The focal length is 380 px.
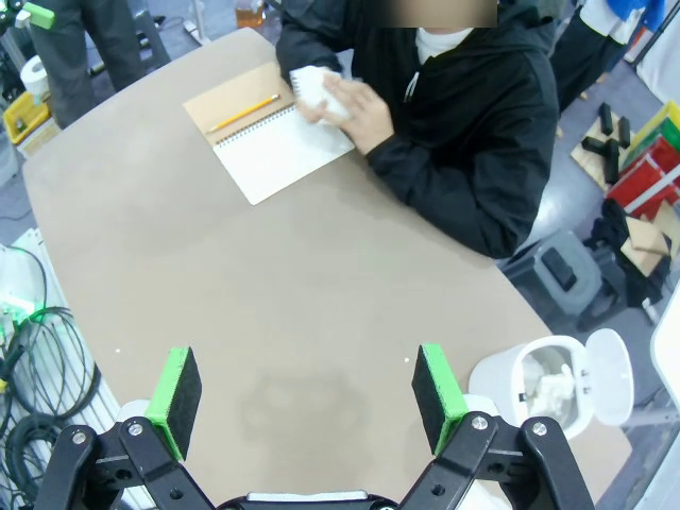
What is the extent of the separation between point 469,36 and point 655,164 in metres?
1.61

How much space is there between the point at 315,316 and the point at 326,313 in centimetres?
1.7

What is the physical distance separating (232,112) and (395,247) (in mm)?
389

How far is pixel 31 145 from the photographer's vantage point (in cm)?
143.1

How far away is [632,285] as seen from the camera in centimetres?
112.6

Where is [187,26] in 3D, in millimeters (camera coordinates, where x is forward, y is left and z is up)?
(1974, 965, 1503)

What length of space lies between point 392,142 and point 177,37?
7.007 feet

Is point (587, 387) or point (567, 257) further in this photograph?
point (567, 257)

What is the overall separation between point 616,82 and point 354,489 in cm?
331.9

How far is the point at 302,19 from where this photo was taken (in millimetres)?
619

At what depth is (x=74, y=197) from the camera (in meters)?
0.57

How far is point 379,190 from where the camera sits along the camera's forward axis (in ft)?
2.05

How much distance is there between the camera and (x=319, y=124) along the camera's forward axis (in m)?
0.66

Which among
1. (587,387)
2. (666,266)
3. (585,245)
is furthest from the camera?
(585,245)

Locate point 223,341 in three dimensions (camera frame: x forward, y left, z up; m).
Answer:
(0.520, 0.164, -0.109)

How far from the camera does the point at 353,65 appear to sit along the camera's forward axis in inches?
27.64

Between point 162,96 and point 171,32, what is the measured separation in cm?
186.6

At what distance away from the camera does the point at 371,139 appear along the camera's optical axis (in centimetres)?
56.6

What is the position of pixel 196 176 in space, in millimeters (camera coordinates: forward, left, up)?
(606, 242, 147)

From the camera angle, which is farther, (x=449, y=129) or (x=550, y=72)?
(x=449, y=129)

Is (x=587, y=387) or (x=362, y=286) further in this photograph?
(x=362, y=286)

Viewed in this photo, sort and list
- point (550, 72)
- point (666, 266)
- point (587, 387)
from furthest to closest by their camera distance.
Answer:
point (666, 266) → point (550, 72) → point (587, 387)

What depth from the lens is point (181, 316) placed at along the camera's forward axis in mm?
526
